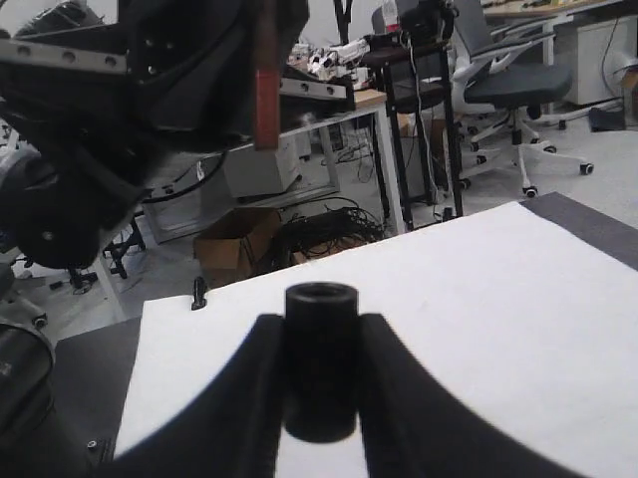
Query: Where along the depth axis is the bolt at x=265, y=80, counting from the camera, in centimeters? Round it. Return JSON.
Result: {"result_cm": 16}
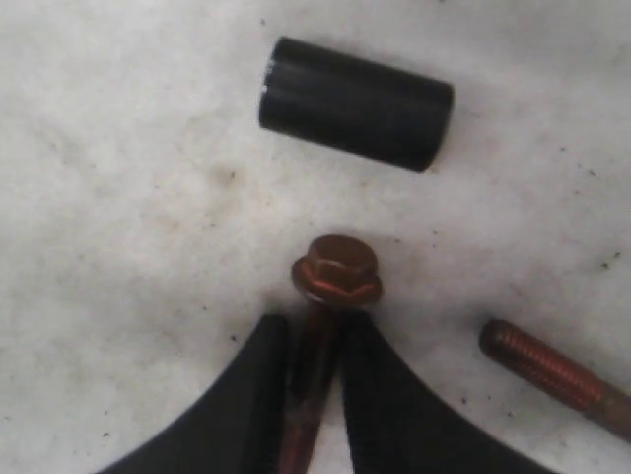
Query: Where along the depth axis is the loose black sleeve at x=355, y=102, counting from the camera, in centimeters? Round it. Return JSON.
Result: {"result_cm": 9}
